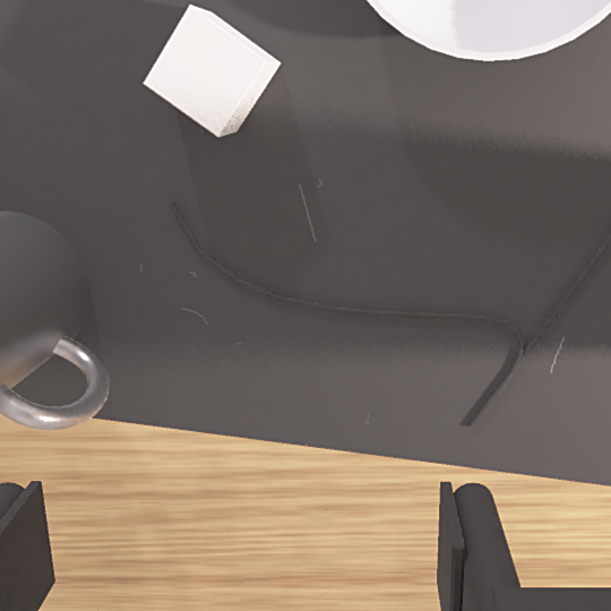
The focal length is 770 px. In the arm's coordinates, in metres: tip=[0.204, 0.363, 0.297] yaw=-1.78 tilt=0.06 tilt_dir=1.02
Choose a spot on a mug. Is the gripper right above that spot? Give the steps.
Mug: at (15, 319)
Spot straight below the gripper: (346, 244)
Error right in the picture ≈ -0.134 m
Error up in the picture ≈ -0.018 m
Picture right, in the arm's axes = (cos(yaw), sin(yaw)) = (cos(-1.78), sin(-1.78)) = (-0.208, -0.978)
Picture up, in the arm's axes = (-sin(yaw), cos(yaw)) = (0.978, -0.208)
Move = error right * picture right + error up * picture up = -0.134 * (-0.208, -0.978) + (-0.018) * (0.978, -0.208) = (0.010, 0.135) m
Target = tip + move = (0.204, 0.363) + (0.010, 0.135) = (0.214, 0.498) m
Length of the move = sqrt(0.010^2 + 0.135^2) = 0.135 m
Lined up (within 0.02 m)? 0.135 >= 0.02, so no
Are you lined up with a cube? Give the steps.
Cube: at (211, 71)
Spot straight below the gripper: (346, 244)
Error right in the picture ≈ -0.054 m
Error up in the picture ≈ 0.083 m
Picture right, in the arm's axes = (cos(yaw), sin(yaw)) = (cos(-1.78), sin(-1.78)) = (-0.208, -0.978)
Picture up, in the arm's axes = (-sin(yaw), cos(yaw)) = (0.978, -0.208)
Move = error right * picture right + error up * picture up = -0.054 * (-0.208, -0.978) + 0.083 * (0.978, -0.208) = (0.092, 0.036) m
Target = tip + move = (0.204, 0.363) + (0.092, 0.036) = (0.296, 0.399) m
Length of the move = sqrt(0.092^2 + 0.036^2) = 0.099 m
Lined up (within 0.02 m)? 0.099 >= 0.02, so no
